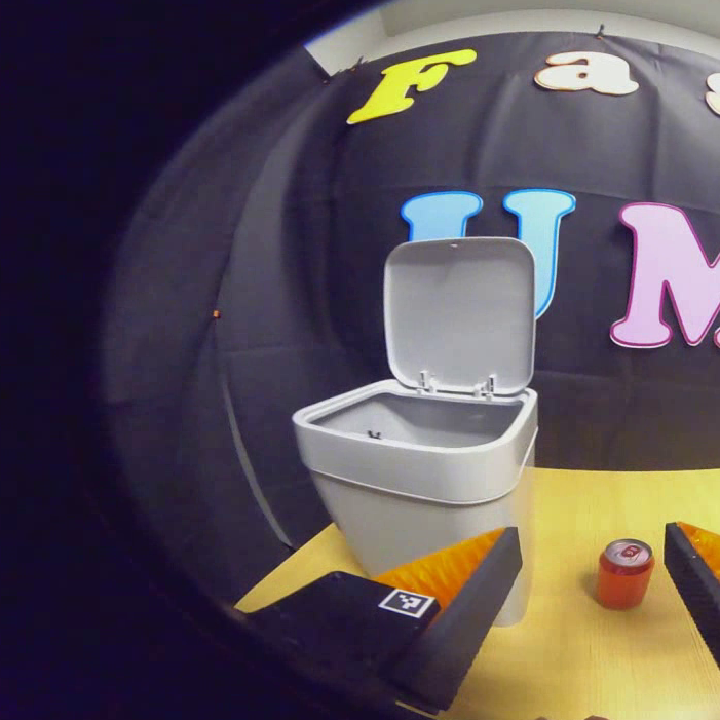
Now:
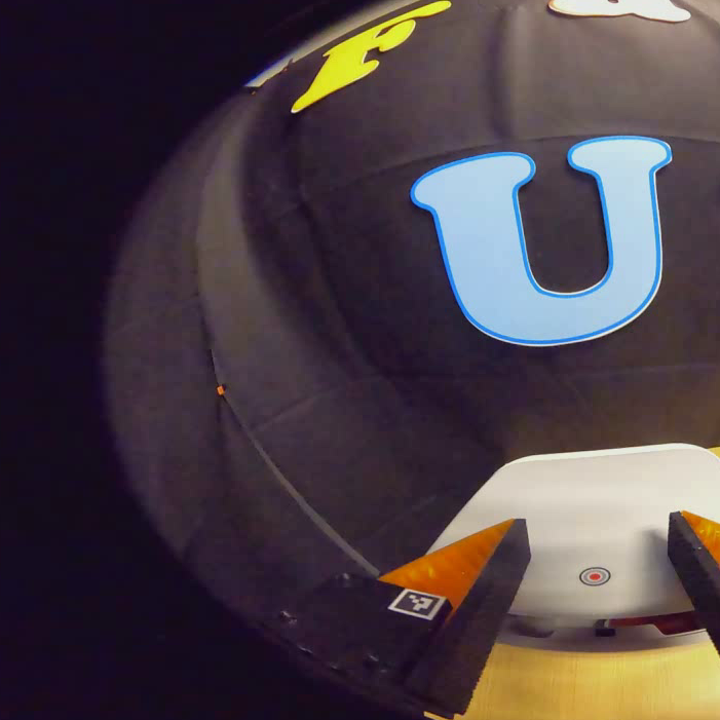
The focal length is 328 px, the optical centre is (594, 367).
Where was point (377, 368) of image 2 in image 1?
[338, 336]
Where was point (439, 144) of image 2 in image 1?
[429, 178]
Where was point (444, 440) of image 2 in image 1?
hidden
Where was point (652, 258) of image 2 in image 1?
[547, 280]
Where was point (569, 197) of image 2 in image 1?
[499, 229]
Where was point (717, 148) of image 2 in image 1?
[613, 201]
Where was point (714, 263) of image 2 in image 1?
[597, 289]
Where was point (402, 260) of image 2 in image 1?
[381, 257]
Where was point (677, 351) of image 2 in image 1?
[561, 359]
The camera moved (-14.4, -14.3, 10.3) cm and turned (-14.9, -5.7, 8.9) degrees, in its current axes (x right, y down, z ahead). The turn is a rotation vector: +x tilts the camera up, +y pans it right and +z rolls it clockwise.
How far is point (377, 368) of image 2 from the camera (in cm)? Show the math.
In image 1: (338, 336)
Lens distortion: too large to triangulate
Depth ~ 47.1 cm
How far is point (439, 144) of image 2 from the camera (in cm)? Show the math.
In image 1: (429, 178)
Lens distortion: too large to triangulate
Depth ~ 29.8 cm
